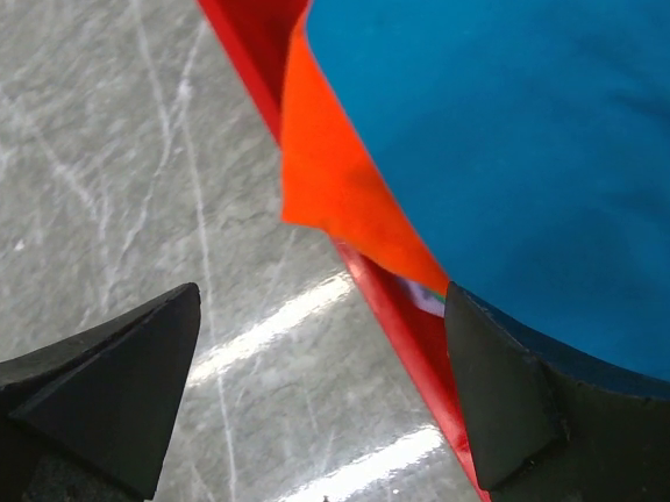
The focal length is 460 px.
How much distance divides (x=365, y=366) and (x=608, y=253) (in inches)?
8.11

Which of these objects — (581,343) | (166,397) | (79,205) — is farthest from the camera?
(79,205)

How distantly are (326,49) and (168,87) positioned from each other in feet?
0.830

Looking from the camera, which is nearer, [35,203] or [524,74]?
[524,74]

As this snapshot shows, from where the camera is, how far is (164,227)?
15.89 inches

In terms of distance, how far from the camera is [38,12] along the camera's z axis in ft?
1.528

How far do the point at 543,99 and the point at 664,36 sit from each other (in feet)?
0.134

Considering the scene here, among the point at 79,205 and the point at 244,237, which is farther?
the point at 79,205

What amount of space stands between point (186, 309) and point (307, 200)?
0.114m

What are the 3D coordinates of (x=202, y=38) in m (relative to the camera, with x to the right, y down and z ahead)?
(-0.118, -0.190, 0.404)

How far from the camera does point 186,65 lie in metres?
0.407

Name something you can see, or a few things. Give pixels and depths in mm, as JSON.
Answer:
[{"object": "teal shirt", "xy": [513, 116], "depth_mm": 178}]

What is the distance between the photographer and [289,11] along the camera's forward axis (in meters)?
0.371

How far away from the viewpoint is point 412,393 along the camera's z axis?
332mm

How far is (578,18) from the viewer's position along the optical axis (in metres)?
0.162

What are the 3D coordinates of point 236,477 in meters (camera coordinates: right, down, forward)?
(-0.079, 0.182, 0.370)

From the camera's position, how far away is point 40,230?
0.447 metres

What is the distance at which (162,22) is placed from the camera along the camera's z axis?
1.372ft
